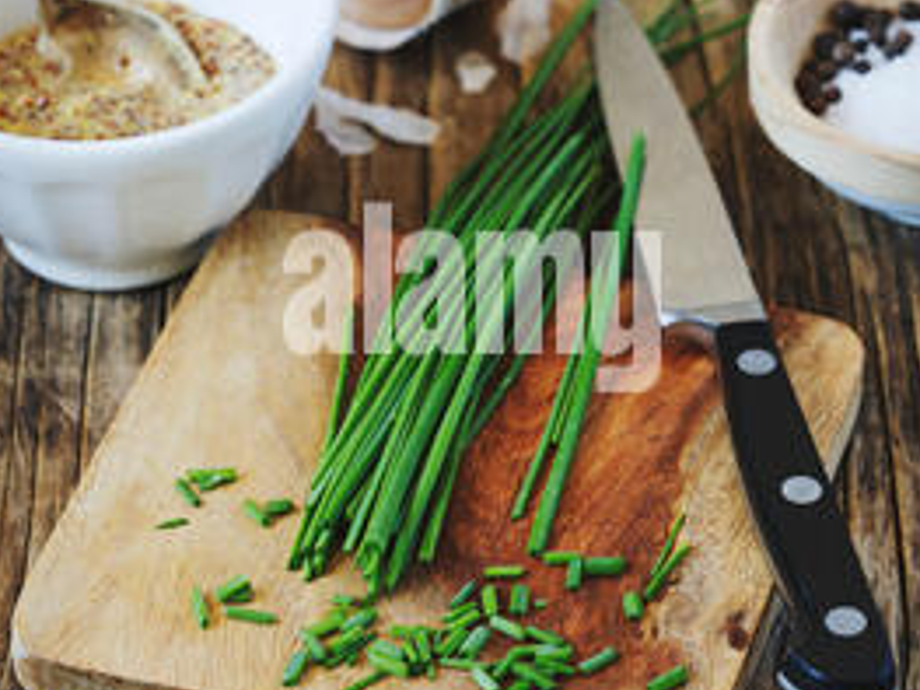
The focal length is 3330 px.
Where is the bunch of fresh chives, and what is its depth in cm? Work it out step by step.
Position in the image: (449, 345)
Edges: (313, 576), (582, 89)
Size in pixels = √((582 − 313)² + (576 − 89)²) = 556 px
Real size ≈ 12.4 cm
Depth = focal length × real size ÷ size in pixels = 3330 × 12.4 ÷ 556 = 74.3 cm
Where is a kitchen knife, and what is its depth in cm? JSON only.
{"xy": [750, 387], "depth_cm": 72.8}
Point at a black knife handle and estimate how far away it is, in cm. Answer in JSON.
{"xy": [802, 541], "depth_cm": 68.7}
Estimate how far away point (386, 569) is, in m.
0.71
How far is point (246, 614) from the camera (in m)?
0.70
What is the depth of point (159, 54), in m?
0.79
